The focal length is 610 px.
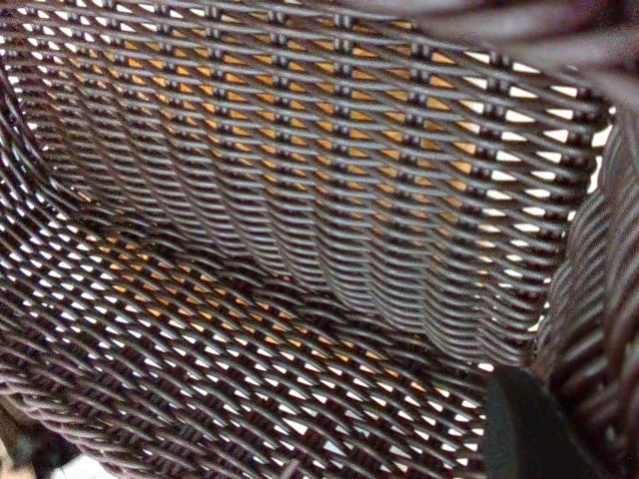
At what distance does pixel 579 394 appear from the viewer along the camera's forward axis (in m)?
0.118

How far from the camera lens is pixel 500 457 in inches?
3.78

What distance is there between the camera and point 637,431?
0.341ft

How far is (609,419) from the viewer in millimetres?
111

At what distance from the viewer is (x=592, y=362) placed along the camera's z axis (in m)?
0.116

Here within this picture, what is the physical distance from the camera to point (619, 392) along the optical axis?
0.110m
